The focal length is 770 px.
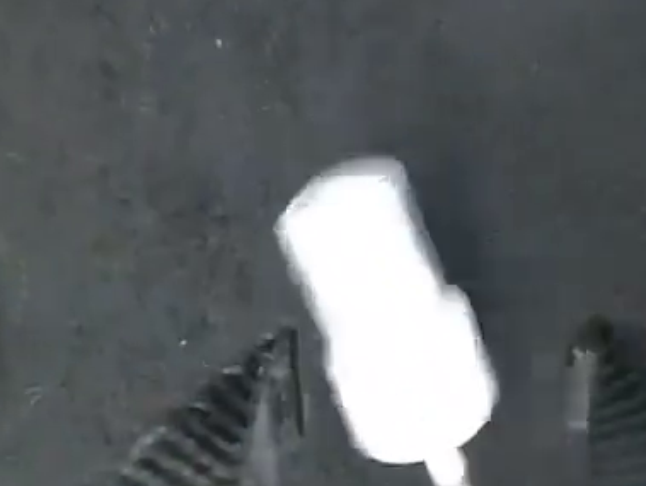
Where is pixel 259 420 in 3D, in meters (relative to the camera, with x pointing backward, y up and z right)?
(-0.112, -0.026, -0.009)

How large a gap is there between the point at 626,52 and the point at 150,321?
92 mm

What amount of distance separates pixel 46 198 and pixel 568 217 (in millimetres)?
87

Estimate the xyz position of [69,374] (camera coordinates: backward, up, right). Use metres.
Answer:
(-0.141, -0.023, -0.044)

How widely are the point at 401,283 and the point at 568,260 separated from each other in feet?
0.105

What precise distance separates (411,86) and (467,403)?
54 mm

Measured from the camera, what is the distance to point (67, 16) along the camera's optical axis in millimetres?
123

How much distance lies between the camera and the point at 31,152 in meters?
0.129

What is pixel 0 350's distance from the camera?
14.0 centimetres

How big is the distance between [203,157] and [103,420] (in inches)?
2.06

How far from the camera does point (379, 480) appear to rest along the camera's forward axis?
147 mm

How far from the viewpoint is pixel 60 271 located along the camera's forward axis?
135 mm

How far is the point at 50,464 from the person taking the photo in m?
0.147

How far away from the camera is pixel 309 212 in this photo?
4.77 inches

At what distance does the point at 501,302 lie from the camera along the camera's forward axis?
0.135 meters

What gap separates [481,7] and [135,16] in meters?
0.054

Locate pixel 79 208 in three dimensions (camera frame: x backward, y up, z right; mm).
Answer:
(-132, 6, -40)

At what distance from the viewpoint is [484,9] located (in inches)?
4.74
